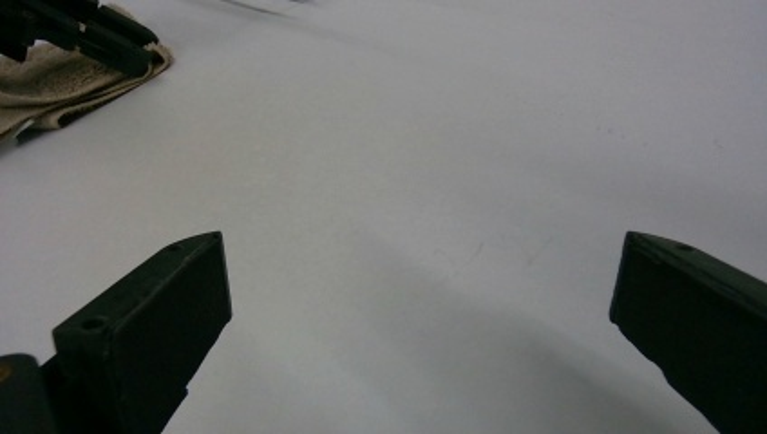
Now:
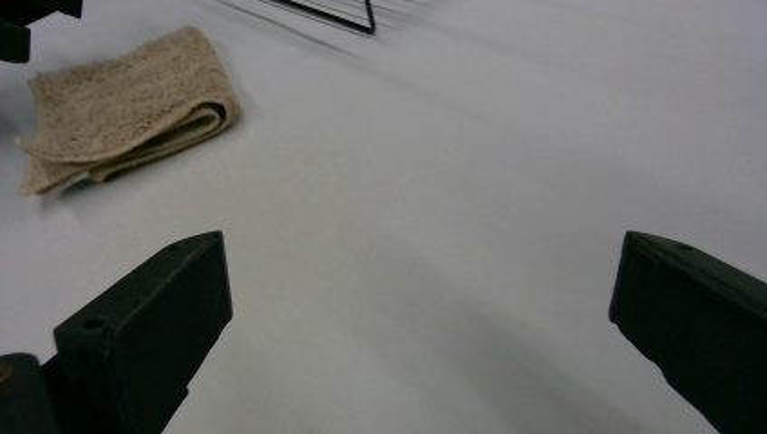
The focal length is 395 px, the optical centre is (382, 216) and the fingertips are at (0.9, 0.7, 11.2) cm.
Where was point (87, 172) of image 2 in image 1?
[34, 119]
